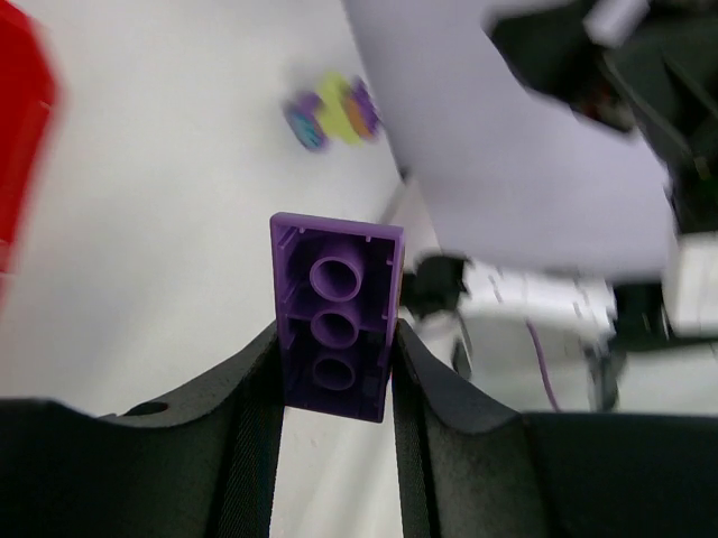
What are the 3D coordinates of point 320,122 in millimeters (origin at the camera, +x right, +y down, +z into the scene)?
(-43, -174, 512)

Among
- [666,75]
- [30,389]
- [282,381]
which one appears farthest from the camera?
[30,389]

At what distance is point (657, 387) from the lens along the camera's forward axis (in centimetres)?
111.6

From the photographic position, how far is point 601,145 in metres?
0.698

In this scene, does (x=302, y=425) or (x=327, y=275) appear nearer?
(x=327, y=275)

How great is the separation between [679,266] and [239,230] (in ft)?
1.500

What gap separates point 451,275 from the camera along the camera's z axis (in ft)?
1.919

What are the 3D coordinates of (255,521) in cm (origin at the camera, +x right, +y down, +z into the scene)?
(-2.2, 5.3, 9.3)

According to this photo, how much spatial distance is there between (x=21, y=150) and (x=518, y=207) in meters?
0.766

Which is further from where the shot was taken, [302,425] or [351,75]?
[351,75]

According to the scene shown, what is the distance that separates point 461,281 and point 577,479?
22.16 inches

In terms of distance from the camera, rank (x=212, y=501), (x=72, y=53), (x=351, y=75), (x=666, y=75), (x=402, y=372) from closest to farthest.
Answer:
(x=212, y=501)
(x=402, y=372)
(x=666, y=75)
(x=72, y=53)
(x=351, y=75)

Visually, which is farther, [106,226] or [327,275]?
[106,226]

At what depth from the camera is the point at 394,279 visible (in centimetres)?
11.0

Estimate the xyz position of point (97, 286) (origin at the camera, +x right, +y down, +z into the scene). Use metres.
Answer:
(-0.189, 0.011, 0.316)

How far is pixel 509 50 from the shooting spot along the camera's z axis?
27.9 cm

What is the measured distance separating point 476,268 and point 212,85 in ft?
1.260

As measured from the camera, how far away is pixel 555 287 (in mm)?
561

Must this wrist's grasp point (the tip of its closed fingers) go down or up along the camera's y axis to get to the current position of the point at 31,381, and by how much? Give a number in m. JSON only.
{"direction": "down", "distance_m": 0.052}

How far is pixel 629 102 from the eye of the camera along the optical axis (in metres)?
0.217

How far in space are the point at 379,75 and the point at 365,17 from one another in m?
0.091

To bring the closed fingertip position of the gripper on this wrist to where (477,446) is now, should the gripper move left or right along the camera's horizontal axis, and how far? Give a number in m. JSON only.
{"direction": "right", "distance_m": 0.018}

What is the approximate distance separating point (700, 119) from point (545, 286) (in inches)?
14.29

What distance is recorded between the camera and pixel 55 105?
259 mm

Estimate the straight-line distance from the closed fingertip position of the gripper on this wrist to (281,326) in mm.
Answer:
34

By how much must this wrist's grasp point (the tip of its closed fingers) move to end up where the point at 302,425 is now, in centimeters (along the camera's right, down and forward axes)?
(-5.9, 16.4, 36.9)

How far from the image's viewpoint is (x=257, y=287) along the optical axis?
46.5cm
